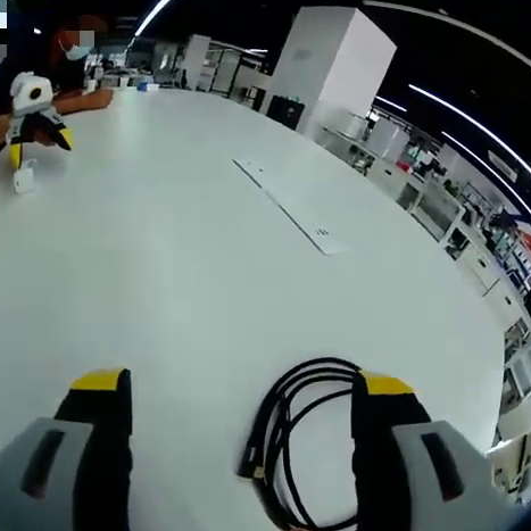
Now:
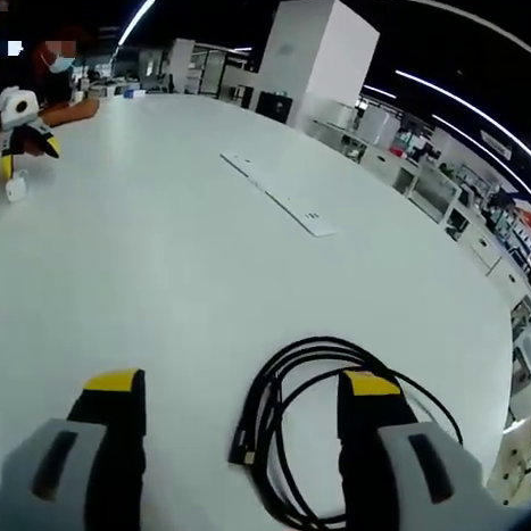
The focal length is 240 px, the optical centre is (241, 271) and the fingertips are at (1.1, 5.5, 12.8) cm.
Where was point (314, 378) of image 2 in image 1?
[322, 398]
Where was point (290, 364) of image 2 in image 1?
[299, 384]
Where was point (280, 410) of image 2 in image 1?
[289, 428]
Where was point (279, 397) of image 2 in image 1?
[287, 416]
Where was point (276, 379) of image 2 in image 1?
[286, 398]
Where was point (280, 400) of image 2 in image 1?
[288, 419]
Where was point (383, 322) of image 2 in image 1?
[386, 345]
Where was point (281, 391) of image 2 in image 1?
[289, 410]
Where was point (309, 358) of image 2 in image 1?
[318, 379]
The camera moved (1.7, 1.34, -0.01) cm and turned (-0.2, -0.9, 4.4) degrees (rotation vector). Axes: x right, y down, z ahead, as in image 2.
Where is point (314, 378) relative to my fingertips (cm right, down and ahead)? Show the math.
Match in image 1: (322, 398)
Lens distortion: too large to triangulate
Depth ≈ 15.3 cm
Right of the camera ≈ 5.1 cm
Down from the camera ≈ 7.5 cm
From the fingertips = (right, down, depth) - fingertips = (5.1, 7.5, 15.3) - (1.1, 5.5, 12.8) = (4.0, 2.0, 2.5) cm
Between the fingers? no
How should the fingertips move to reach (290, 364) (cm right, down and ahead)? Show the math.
Match in image 1: (299, 384)
Lens distortion: too large to triangulate
Depth ≈ 16.3 cm
Right of the camera ≈ 3.5 cm
Down from the camera ≈ 6.7 cm
From the fingertips = (right, down, depth) - fingertips = (3.5, 6.7, 16.3) - (1.1, 5.5, 12.8) = (2.4, 1.2, 3.5) cm
Between the fingers? no
